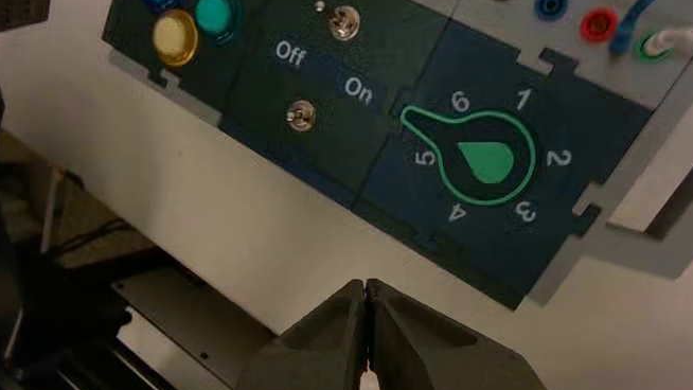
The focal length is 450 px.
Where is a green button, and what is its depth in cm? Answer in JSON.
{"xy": [487, 156], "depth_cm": 19.8}
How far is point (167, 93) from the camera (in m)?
0.29
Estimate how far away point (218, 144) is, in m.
0.38
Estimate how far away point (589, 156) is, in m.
0.20
